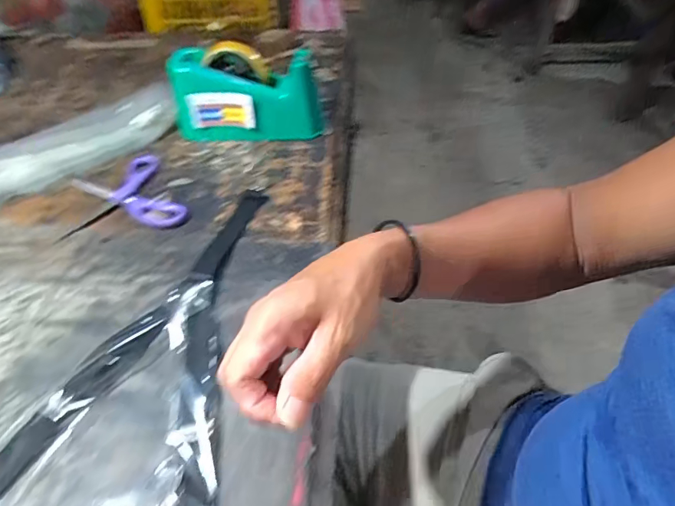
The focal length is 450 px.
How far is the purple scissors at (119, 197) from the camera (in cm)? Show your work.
Opposite edges: (64, 234), (187, 220)
Physical size across the view ~ 15.3 cm
Size in pixels = sqrt((187 - 64)**2 + (234 - 220)**2) = 124 px
Distance from the camera = focal length * physical size / size in pixels = 450 * 15.3 / 124 = 55.5 cm
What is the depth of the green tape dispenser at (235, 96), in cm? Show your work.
Opposite edges: (172, 90), (317, 88)
Physical size across the view ~ 19.7 cm
Size in pixels = sqrt((317 - 172)**2 + (90 - 88)**2) = 145 px
Distance from the camera = focal length * physical size / size in pixels = 450 * 19.7 / 145 = 61.1 cm
